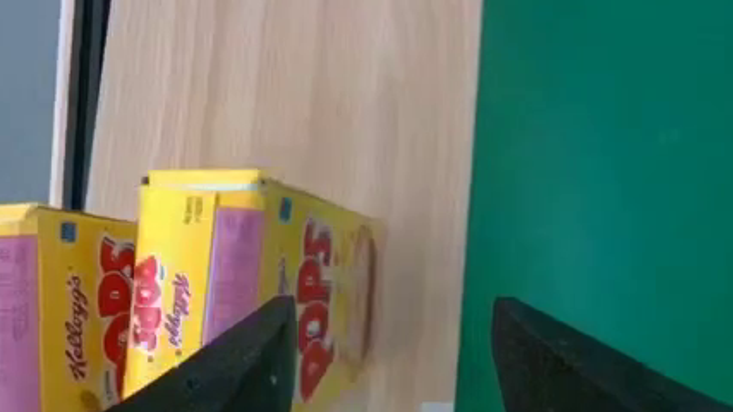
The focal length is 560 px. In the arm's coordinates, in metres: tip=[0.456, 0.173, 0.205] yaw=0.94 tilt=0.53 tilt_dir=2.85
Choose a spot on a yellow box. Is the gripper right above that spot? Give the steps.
Yellow box: at (24, 263)
Where the gripper would land: (430, 311)
Gap right in the picture: about -0.108 m
Gap up in the picture: about 0.014 m
Picture right, in the arm's axes = (cos(yaw), sin(yaw)) = (cos(0.94), sin(0.94)) = (0.590, 0.808)
Picture up, in the arm's axes = (-sin(yaw), cos(yaw)) = (-0.808, 0.590)
Move = gap right * picture right + gap up * picture up = -0.108 * (0.590, 0.808) + 0.014 * (-0.808, 0.590) = (-0.075, -0.079) m
Target = tip + move = (0.456, 0.173) + (-0.075, -0.079) = (0.381, 0.094) m
Distance to move = sqrt((-0.075)^2 + (-0.079)^2) = 0.109 m
Lined up (within 0.02 m)? 0.109 >= 0.02, so no
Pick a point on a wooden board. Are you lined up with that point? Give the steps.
Wooden board: at (292, 60)
Where the gripper would land: (430, 311)
Gap right in the picture: about -0.065 m
Gap up in the picture: about 0.125 m
Picture right, in the arm's axes = (cos(yaw), sin(yaw)) = (cos(0.94), sin(0.94)) = (0.590, 0.808)
Picture up, in the arm's axes = (-sin(yaw), cos(yaw)) = (-0.808, 0.590)
Move = gap right * picture right + gap up * picture up = -0.065 * (0.590, 0.808) + 0.125 * (-0.808, 0.590) = (-0.139, 0.021) m
Target = tip + move = (0.456, 0.173) + (-0.139, 0.021) = (0.317, 0.194) m
Distance to move = sqrt((-0.139)^2 + 0.021^2) = 0.141 m
Lined up (within 0.02 m)? 0.141 >= 0.02, so no
